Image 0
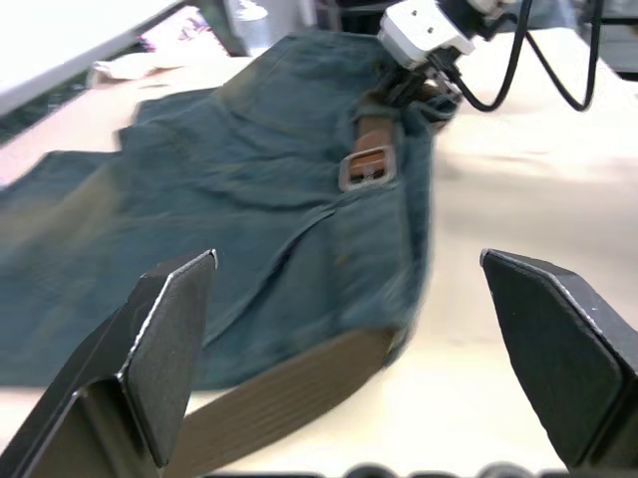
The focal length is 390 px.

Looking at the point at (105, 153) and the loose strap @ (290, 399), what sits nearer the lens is the loose strap @ (290, 399).
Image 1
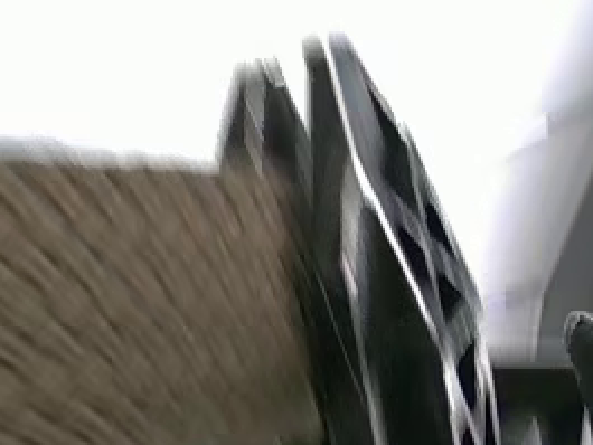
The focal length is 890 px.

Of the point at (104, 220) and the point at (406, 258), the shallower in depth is the point at (104, 220).
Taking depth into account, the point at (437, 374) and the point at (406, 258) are 13 mm apart.
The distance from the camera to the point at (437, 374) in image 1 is 92 mm.
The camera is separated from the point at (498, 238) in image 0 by 285 mm.
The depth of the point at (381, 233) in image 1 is 92 mm.
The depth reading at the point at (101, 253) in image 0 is 318 mm.
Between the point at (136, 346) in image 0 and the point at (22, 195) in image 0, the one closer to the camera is the point at (136, 346) in image 0.
